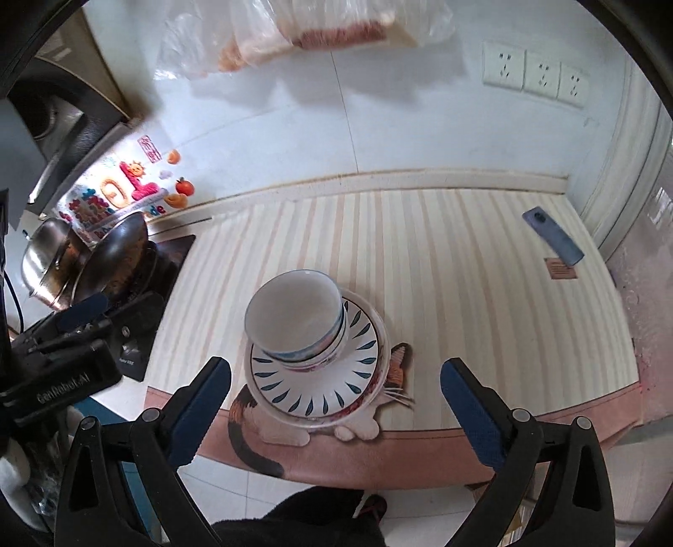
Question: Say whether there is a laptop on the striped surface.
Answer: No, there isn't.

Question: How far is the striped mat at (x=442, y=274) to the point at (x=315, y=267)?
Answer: roughly 224 millimetres

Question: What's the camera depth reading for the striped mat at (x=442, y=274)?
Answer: roughly 413 millimetres

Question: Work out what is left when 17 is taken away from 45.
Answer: Taking 17 away from 45 leaves 28.

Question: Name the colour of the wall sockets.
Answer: The wall sockets are white.

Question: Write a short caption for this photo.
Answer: Stacked bowls and plates sit on a striped surface beside a stove, with a gripper in the foreground.

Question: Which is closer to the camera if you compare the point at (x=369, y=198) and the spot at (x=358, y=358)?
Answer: the spot at (x=358, y=358)

